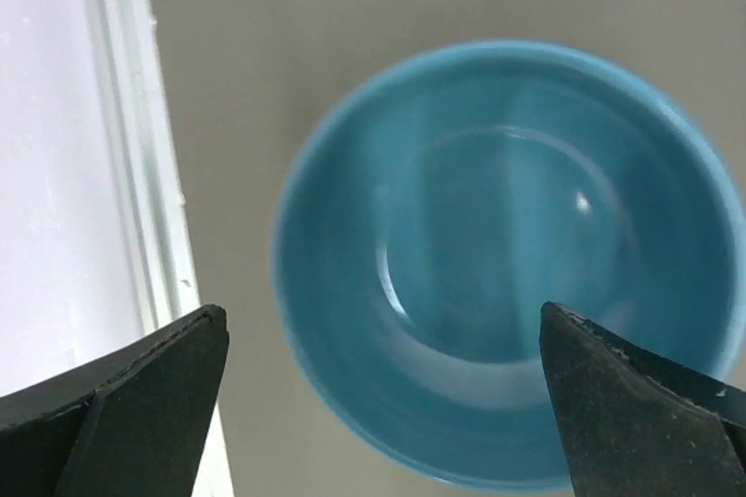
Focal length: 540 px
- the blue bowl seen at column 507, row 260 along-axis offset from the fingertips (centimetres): 3
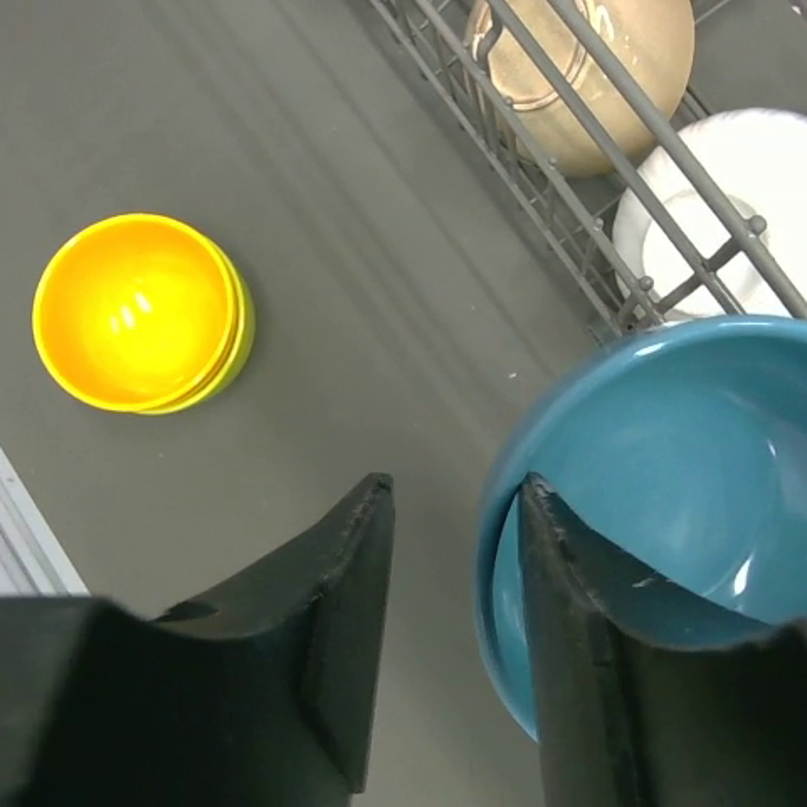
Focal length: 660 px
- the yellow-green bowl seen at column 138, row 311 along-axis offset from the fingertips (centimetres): 21
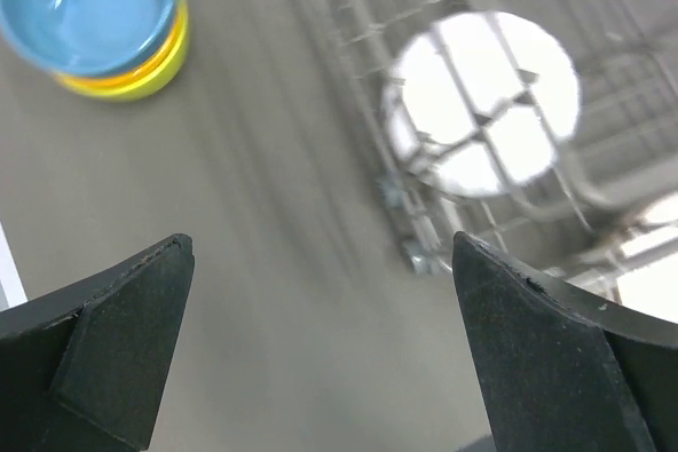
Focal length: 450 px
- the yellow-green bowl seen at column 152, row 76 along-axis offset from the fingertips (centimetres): 19
